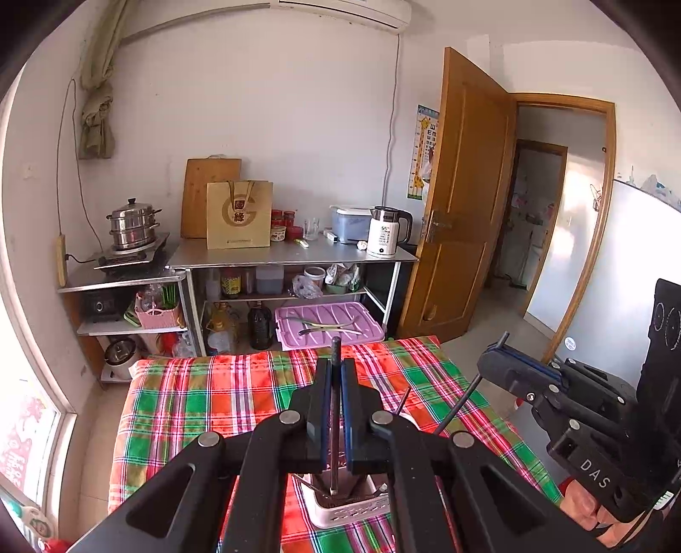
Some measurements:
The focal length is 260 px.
Estimate the camera's range to the open wooden door located at <460, 203>. Tell me briefly.

1.30 m or so.

Say whether point <479, 193> is located less than 2 m from the camera that shot this. Write 1 for yes and 0 for no.

1

depth of the pink-white utensil holder located at <349, 506>
Tell me briefly.

The depth is 0.22 m.

How far does point <524, 127> sit from point <399, 496>? Tell me briefly.

It comes to 3.48 m.

what depth is the purple tray located at <305, 340> at
Tell me briefly.

That's 1.25 m.

Camera-wise, the metal shelf table located at <290, 254> or the plaid-covered table located at <204, 409>, which is closer? Tell me briefly.

The plaid-covered table is closer.

How far is the kettle located at <384, 231> from where the picture was taken? Tell me briefly.

That's 1.20 m.

